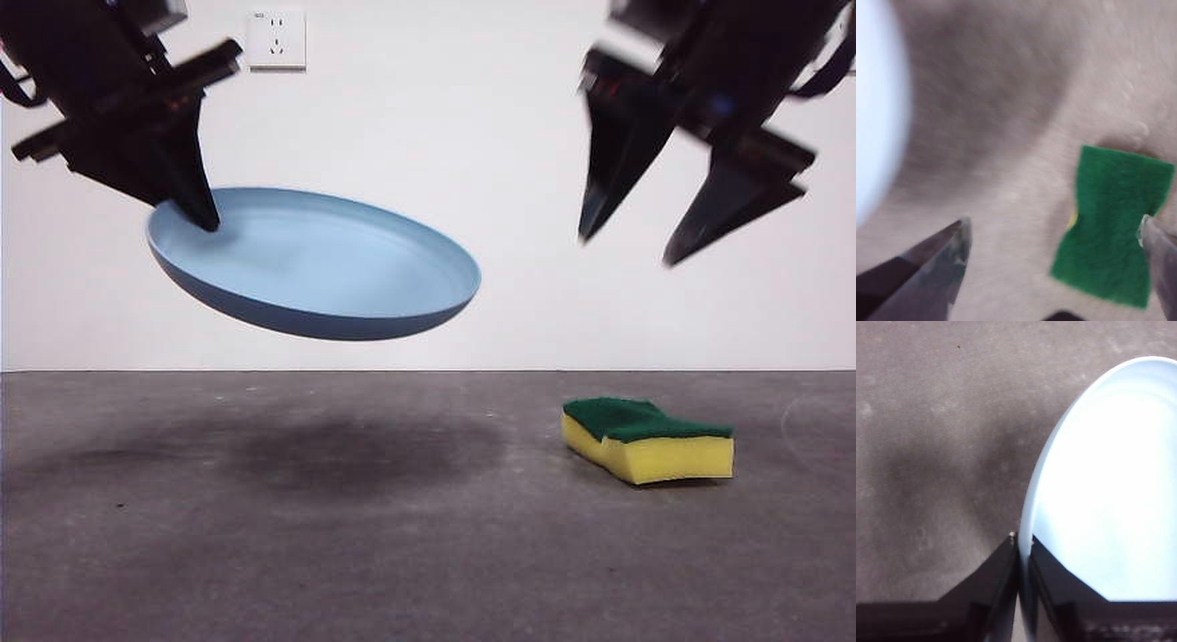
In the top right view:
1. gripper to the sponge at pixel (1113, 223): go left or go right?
right
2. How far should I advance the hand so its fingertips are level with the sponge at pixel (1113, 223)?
86 mm
